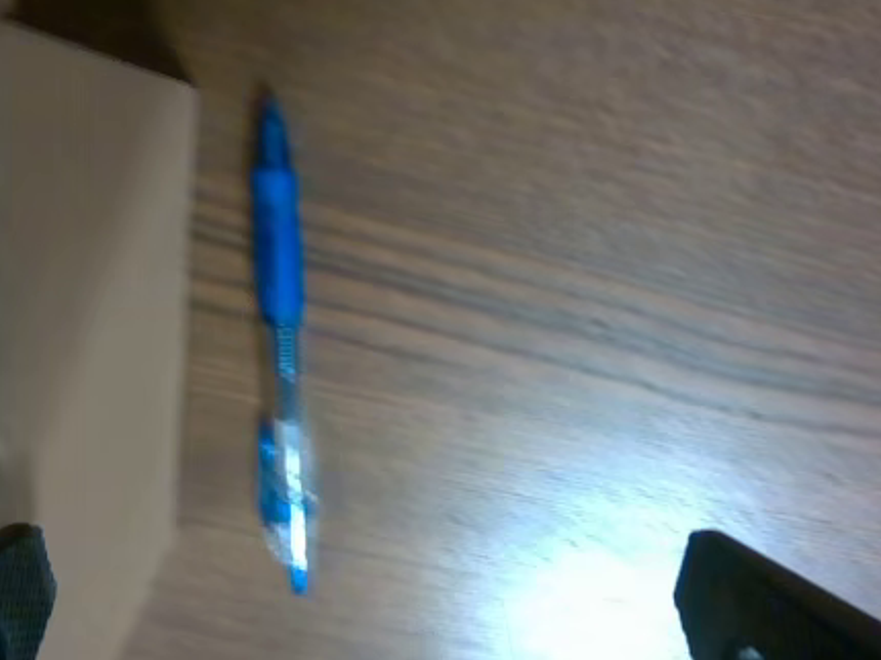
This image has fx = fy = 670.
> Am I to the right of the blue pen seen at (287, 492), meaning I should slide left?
yes
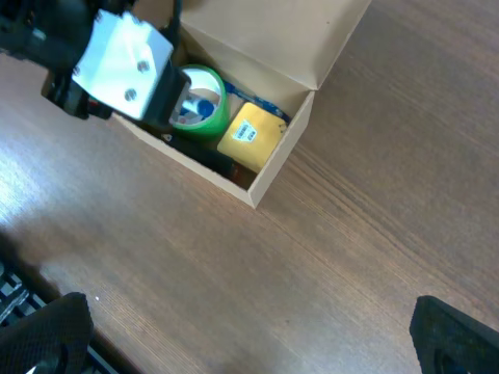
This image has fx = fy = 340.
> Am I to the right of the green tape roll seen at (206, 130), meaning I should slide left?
yes
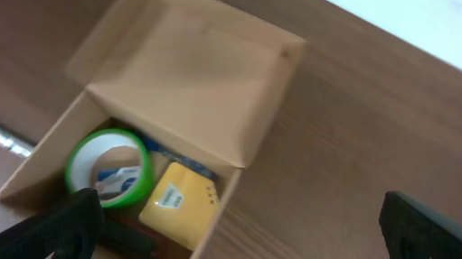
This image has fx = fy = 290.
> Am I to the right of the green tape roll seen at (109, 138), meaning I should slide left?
yes
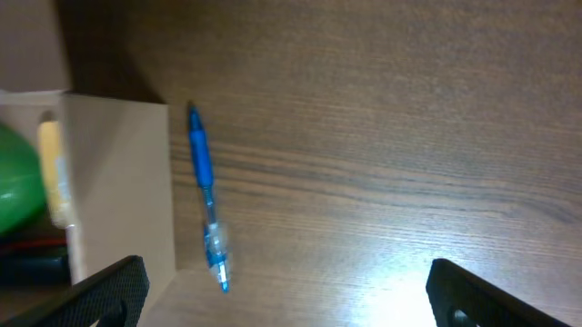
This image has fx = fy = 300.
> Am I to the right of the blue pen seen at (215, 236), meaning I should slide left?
yes
